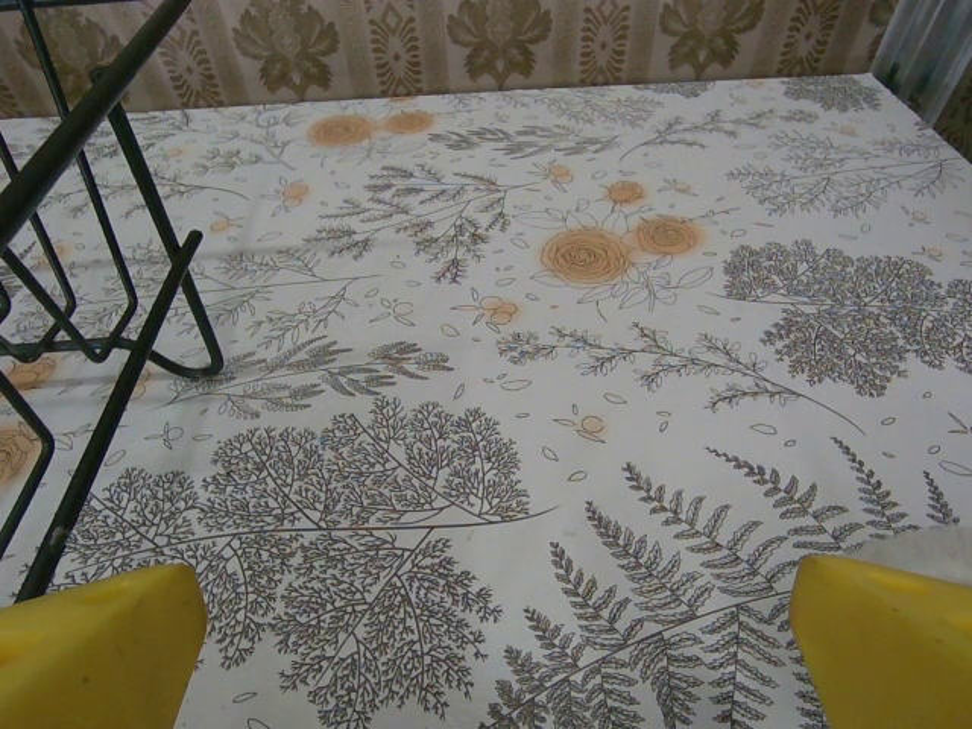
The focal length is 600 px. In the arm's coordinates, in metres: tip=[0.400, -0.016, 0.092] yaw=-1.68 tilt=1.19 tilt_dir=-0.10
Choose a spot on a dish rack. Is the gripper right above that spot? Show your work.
Dish rack: at (63, 151)
Spot straight below the gripper: (508, 713)
Gap right in the image ≈ -0.081 m
Gap up in the image ≈ 0.071 m
Image right, in the arm's axes = (cos(yaw), sin(yaw)) = (cos(-1.68), sin(-1.68)) = (-0.109, -0.994)
Image up, in the arm's axes = (-sin(yaw), cos(yaw)) = (0.994, -0.109)
Move = gap right × image right + gap up × image up = -0.081 × (-0.109, -0.994) + 0.071 × (0.994, -0.109) = (0.079, 0.073) m
New position = tip + move = (0.400, -0.016) + (0.079, 0.073) = (0.479, 0.057) m
Length of the move = √(0.079² + 0.073²) = 0.108 m
Lined up (within 0.02 m)? 0.108 ≥ 0.02, so no
